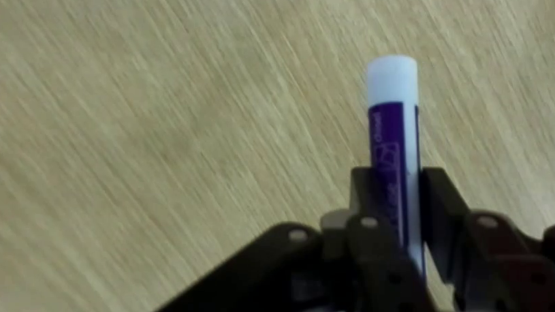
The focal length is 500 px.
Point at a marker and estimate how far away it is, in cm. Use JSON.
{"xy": [391, 71], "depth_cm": 16.9}
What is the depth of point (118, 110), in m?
0.222
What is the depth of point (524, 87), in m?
0.234
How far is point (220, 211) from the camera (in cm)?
23.8
